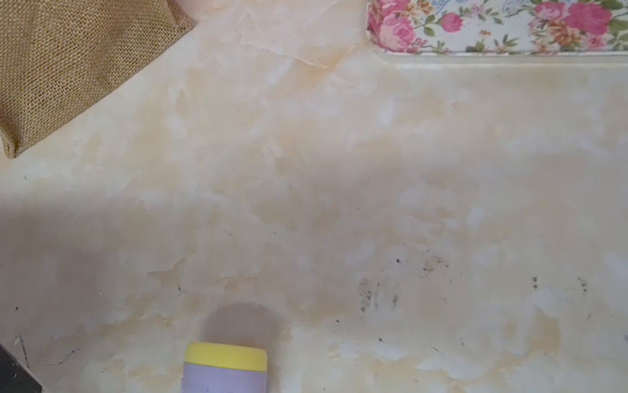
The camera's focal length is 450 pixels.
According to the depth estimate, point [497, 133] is 32 cm from the camera.
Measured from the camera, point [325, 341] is 27 cm away.
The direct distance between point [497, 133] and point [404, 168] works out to 6 cm.
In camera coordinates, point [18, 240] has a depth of 31 cm.
